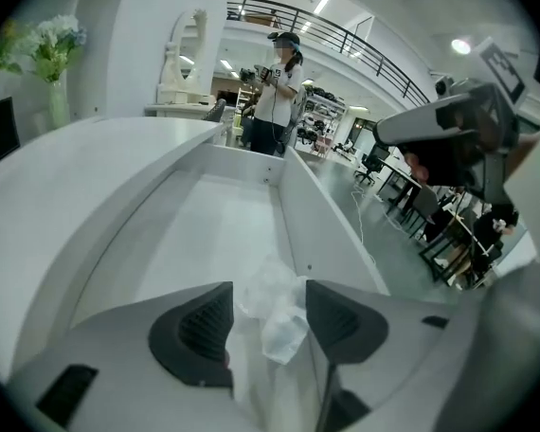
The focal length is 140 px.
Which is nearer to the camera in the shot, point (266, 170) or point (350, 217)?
point (266, 170)

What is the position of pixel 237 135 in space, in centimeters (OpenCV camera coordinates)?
(-80.3, -196.5, 314.8)

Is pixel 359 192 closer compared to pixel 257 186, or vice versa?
pixel 257 186

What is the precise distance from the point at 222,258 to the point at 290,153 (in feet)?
0.91

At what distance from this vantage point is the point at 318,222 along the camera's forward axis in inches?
6.81

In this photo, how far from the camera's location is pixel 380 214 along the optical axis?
2147 millimetres

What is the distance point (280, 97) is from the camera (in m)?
0.83

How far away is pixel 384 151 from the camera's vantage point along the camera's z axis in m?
3.10

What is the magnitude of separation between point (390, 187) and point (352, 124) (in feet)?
10.38

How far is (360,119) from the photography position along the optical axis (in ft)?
14.44

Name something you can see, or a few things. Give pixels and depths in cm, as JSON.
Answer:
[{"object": "drawer", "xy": [211, 227], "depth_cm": 22.8}]

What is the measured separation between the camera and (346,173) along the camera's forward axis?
3.44 meters

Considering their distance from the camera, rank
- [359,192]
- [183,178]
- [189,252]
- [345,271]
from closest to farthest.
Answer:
[345,271] → [189,252] → [183,178] → [359,192]

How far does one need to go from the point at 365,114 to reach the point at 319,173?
178.28 inches

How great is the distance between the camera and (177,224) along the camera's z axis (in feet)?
0.70

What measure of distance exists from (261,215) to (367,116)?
22.953ft

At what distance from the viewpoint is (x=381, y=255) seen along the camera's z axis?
1.36m

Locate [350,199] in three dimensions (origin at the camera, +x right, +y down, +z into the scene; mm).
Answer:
(1373, -278, 2244)
